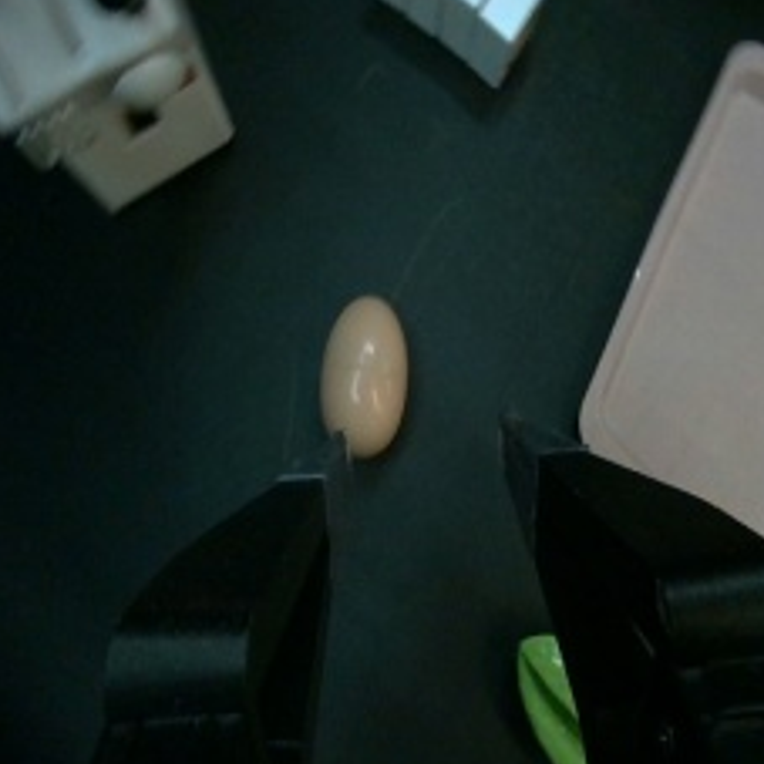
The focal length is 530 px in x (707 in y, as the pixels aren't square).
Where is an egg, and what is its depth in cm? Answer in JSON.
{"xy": [368, 371], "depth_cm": 24.4}
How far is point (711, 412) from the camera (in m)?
0.270
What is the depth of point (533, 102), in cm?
29.3
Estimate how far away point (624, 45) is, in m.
0.298
